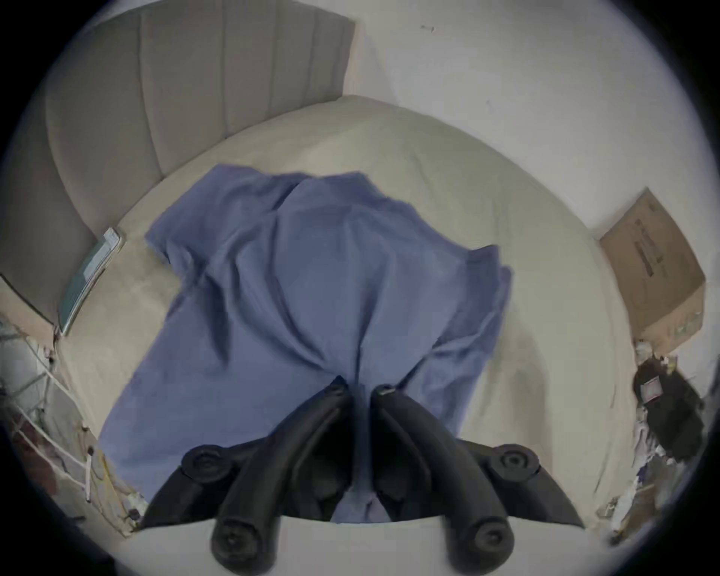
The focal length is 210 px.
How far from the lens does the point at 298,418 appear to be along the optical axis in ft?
0.227

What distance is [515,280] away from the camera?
22.4 cm

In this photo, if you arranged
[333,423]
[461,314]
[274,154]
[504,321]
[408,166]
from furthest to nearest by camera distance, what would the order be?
[408,166], [274,154], [504,321], [461,314], [333,423]

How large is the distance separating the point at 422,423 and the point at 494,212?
34.5cm

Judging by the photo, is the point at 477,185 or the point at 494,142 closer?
the point at 477,185

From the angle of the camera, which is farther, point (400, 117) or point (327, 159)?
point (400, 117)

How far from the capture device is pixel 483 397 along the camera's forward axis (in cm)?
15.2

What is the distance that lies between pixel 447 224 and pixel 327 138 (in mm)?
263

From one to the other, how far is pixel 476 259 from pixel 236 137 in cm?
46.2

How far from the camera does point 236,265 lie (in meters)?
0.149

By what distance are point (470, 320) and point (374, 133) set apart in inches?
15.81

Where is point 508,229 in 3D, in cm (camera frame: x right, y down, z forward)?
(23.3, -9.4, 27.6)

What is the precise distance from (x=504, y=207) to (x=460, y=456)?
40.2cm

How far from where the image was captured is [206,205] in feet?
0.591

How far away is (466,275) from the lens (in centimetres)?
19.4

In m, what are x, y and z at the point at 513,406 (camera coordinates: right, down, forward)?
(0.147, 0.113, 0.150)

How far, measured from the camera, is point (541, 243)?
0.943 feet

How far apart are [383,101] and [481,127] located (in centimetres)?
40.8

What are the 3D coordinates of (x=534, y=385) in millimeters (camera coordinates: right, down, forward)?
(186, 103, 163)

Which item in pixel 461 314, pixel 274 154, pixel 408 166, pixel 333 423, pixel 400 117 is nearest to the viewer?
pixel 333 423

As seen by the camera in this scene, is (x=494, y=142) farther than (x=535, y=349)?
Yes

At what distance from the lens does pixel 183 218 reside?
167 mm

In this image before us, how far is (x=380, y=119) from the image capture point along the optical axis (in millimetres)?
428
